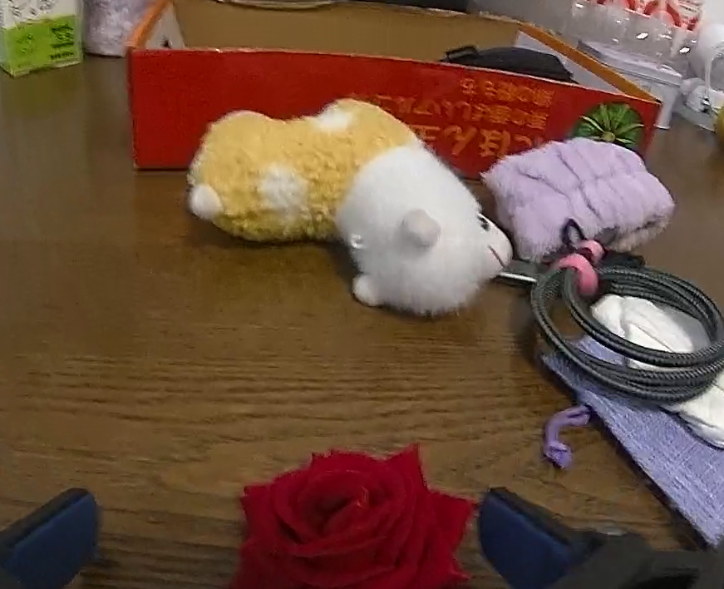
**Question:** quick q: the spot at <16, 259> farther from cam than the spot at <227, 401>?
**Answer:** yes

**Question:** distance from camera to the spot at <153, 12>, in mm?
**Answer:** Roughly 377 mm from the viewpoint.

**Question:** Check if the spot at <712, 249> is closer to camera than the spot at <227, 387>.
**Answer:** no

**Question:** distance camera the spot at <285, 374>
Give it in mm.
**Answer:** It's about 212 mm away.

**Question:** Please estimate how far the spot at <716, 492> lies from the spot at <16, 259>. Give it in mm.
**Answer:** The distance is about 298 mm.

**Question:** The spot at <716, 492> — depth, in mm?
**Answer:** Close to 182 mm.

